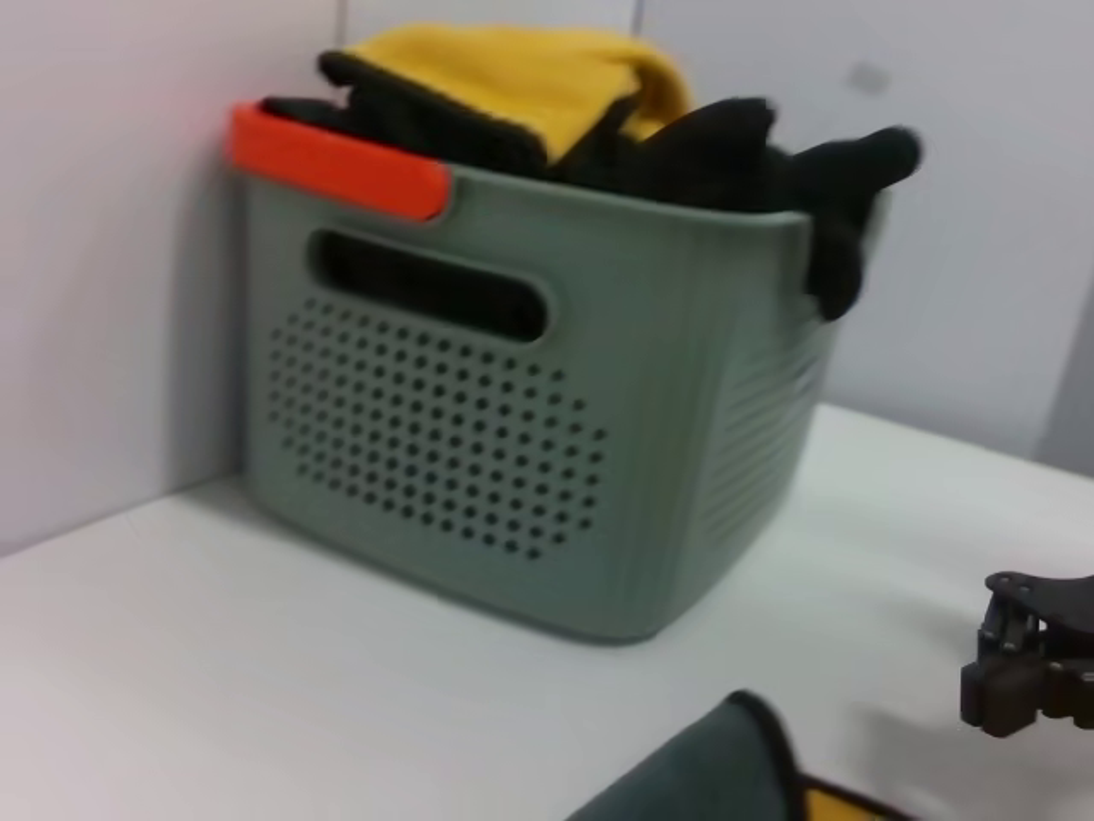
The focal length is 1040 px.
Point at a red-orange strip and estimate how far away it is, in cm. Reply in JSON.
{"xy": [366, 175], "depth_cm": 41.4}
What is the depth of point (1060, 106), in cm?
77.3
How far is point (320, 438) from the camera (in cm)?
47.9
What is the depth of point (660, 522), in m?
0.431
